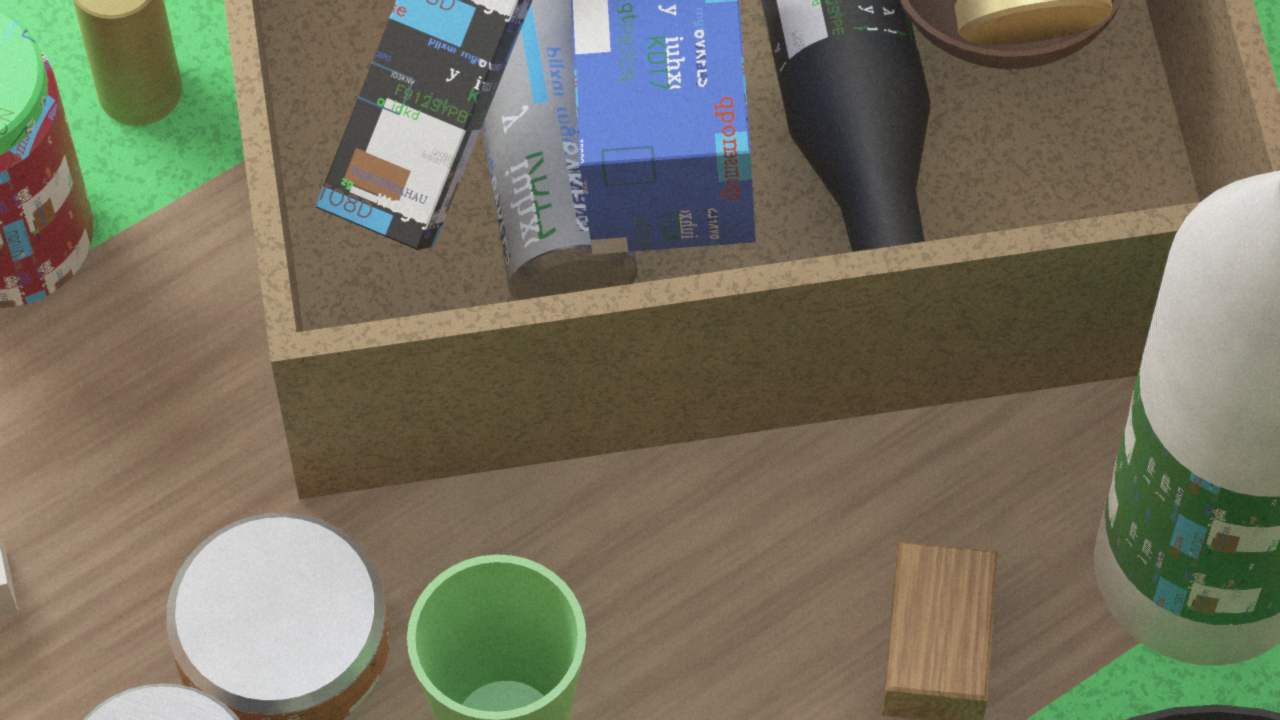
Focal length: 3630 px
Estimate depth: the can seen at (x=280, y=619).

Somewhere near 1.40m.

Does the bottle seen at (x=856, y=108) lie farther from the camera than the point at (x=1174, y=294)? Answer yes or no.

Yes

What's the camera's distance to the point at (x=1191, y=529)?

Roughly 1.33m from the viewpoint.

